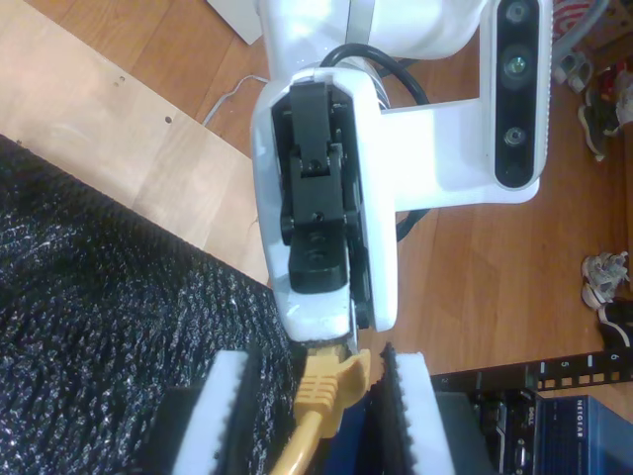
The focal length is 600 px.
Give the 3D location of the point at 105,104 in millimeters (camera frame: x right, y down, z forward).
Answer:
(-228, -136, 633)

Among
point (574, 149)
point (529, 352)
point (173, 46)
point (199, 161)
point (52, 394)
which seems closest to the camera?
point (52, 394)

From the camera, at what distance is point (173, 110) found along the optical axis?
684 millimetres

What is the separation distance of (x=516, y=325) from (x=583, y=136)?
1.335 meters

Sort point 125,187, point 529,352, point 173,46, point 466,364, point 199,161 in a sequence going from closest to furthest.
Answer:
point 125,187 → point 199,161 → point 173,46 → point 466,364 → point 529,352

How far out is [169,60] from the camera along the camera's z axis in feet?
5.316

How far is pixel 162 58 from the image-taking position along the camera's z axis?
1.607 m

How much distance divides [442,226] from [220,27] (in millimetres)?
1012

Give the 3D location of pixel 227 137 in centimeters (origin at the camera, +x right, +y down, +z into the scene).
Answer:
(-26.7, -27.3, 168.0)

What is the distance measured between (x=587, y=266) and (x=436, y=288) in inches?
41.21

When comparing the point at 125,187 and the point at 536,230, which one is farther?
the point at 536,230

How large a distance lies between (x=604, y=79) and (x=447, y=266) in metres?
2.015

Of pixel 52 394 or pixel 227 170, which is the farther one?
pixel 227 170

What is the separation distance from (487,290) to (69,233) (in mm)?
1963

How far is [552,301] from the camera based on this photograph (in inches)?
99.58

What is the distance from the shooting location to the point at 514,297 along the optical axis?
2350 millimetres

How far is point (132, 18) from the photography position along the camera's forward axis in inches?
61.92

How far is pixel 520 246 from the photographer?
247.7 cm

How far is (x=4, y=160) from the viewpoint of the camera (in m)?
0.451

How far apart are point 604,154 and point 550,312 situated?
3.969 ft

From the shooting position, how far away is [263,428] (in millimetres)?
545

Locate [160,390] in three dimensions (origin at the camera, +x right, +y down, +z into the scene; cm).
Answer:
(-13.2, 12.6, 49.0)

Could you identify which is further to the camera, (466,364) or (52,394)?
(466,364)
